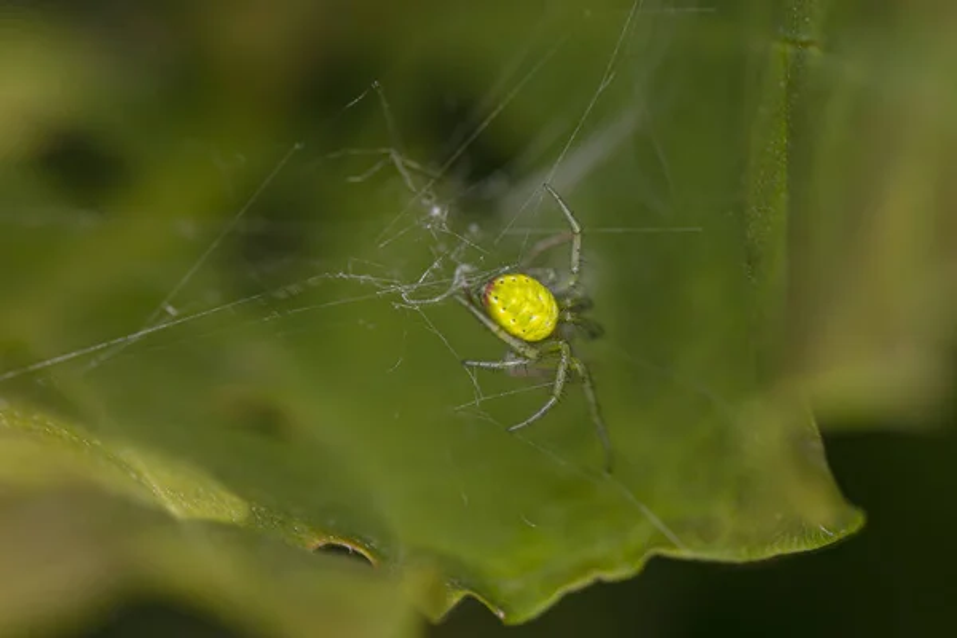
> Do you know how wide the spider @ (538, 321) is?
0.3 inches.
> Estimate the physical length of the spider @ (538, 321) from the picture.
0.6 inches.
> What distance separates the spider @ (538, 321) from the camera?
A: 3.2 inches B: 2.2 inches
A
